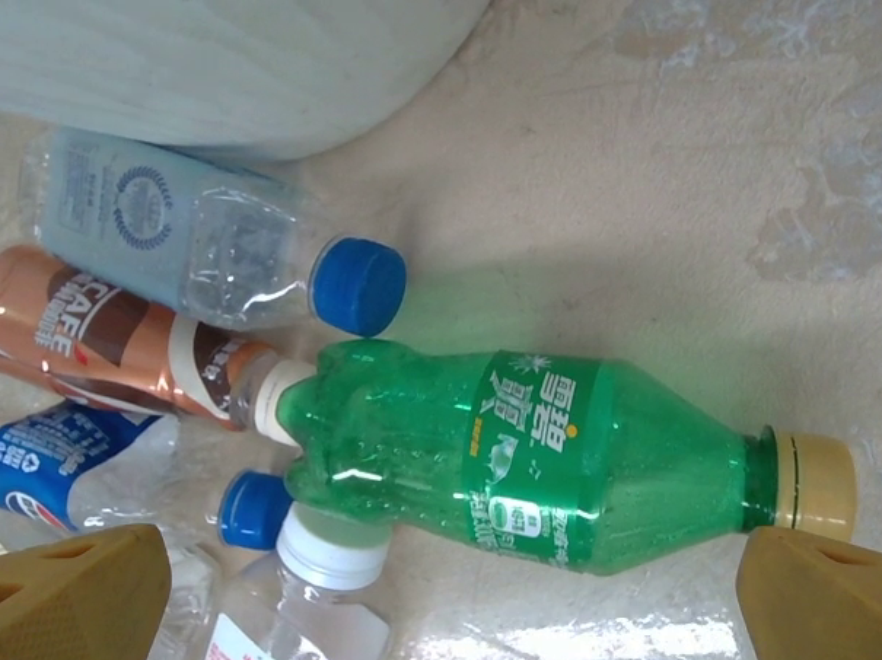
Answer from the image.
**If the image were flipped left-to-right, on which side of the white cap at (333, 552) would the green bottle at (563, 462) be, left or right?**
left

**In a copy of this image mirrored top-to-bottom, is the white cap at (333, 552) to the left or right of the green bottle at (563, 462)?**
left

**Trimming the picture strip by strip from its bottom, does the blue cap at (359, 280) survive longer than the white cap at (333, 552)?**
yes

